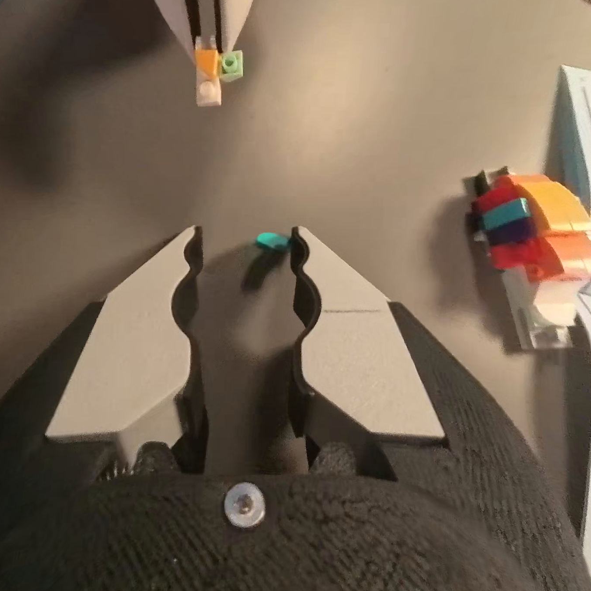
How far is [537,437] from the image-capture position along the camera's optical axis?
6.13 inches

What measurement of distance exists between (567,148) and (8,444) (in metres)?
0.24

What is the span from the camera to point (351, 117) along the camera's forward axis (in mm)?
174

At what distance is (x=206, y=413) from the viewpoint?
0.14m

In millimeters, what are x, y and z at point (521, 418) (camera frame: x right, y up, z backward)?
(85, -46, -156)

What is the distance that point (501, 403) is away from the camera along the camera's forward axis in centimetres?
15.6

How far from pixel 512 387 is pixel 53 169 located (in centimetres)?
21.9

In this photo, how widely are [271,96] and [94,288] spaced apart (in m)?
0.13

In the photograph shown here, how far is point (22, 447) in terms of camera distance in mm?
58

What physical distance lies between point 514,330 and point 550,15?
18.7cm

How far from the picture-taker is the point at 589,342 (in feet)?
0.55

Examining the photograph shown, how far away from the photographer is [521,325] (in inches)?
6.33

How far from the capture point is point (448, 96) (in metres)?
0.18

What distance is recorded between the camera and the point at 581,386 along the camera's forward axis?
0.535 feet

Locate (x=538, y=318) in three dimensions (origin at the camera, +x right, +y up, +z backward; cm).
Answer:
(9.2, -0.7, -15.4)

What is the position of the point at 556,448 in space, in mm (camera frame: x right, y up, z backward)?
(96, -56, -156)
